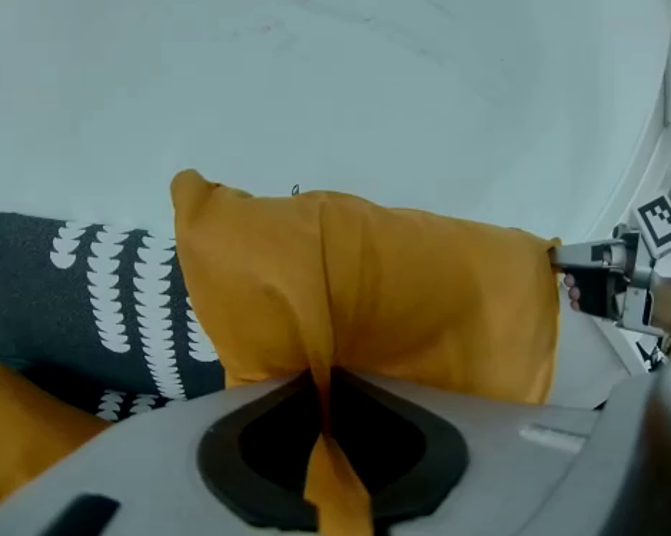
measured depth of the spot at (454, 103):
0.211 m
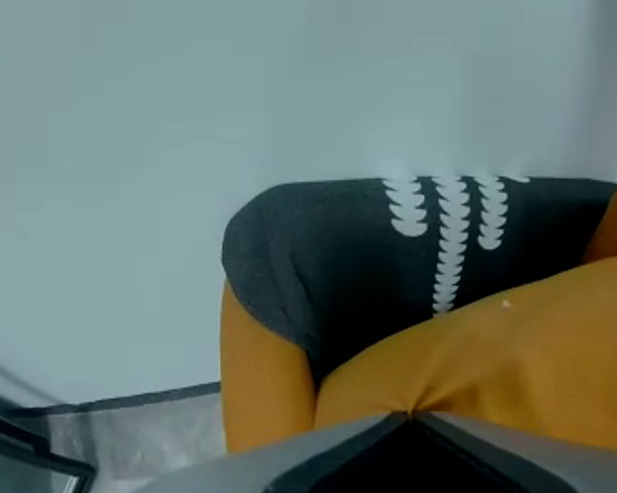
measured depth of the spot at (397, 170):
0.328 m
